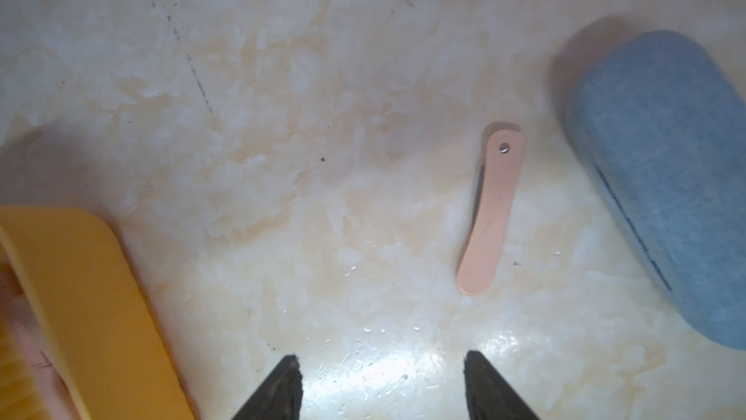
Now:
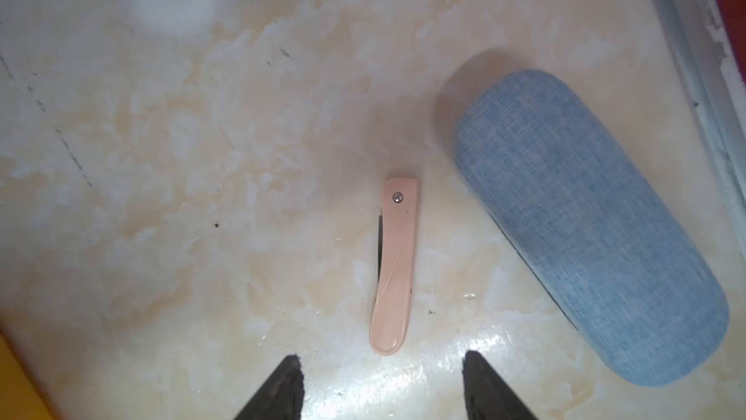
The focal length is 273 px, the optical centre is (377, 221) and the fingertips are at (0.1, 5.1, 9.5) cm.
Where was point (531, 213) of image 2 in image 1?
[651, 166]
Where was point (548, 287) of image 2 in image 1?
[649, 243]
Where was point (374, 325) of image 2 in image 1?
[464, 266]
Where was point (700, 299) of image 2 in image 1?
out of view
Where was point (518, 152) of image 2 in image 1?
[647, 106]
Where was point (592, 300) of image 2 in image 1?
[700, 255]
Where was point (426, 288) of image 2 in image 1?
[515, 240]
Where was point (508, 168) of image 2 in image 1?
[634, 121]
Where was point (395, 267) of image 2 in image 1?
[493, 213]
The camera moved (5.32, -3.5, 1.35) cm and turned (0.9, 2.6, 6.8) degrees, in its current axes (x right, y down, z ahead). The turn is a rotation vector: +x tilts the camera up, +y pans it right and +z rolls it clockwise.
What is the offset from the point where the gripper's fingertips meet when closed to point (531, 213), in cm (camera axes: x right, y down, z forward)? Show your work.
Match in image 1: (651, 166)
Lens distortion: small
With the camera's turn undone = (651, 166) rotated by (-0.9, -2.6, -6.8) degrees = (619, 143)
Disparity in x = 619 − 531 = 88 px
Pixels from centre = 619 − 377 = 242 px
Depth = (focal length × move right − pixels from centre × move ahead) / disparity = (273 × 5.32 − 242 × 1.35) / 88 = (1452.36 − 326.7) / 88 = 1125.66 / 88 = 12.8 cm
Right of the camera = (x − centre x) × depth / focal length = (531 − 377) × 12.8 / 273 = 7.2 cm
Down from the camera = (y − centre y) × depth / focal length = (213 − 221) × 12.8 / 273 = -0.4 cm
Offset = (right, down, depth) − fingertips = (7.2, -0.4, 12.8) − (0.1, 5.1, 9.5) = (7.1, -5.5, 3.3) cm
Between the fingers? no
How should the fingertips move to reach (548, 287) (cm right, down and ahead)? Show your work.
Match in image 1: (649, 243)
Lens distortion: small
With the camera's turn undone = (649, 243) rotated by (-0.9, -2.6, -6.8) degrees = (626, 216)
Disparity in x = 626 − 548 = 78 px
Pixels from centre = 626 − 377 = 249 px
Depth = (focal length × move right − pixels from centre × move ahead) / disparity = (273 × 5.32 − 249 × 1.35) / 78 = (1452.36 − 336.15) / 78 = 1116.21 / 78 = 14.3 cm
Right of the camera ≈ 9.0 cm
Down from the camera ≈ 3.2 cm
Offset = (right, down, depth) − fingertips = (9.0, 3.2, 14.3) − (0.1, 5.1, 9.5) = (8.9, -1.9, 4.8) cm
Between the fingers? no
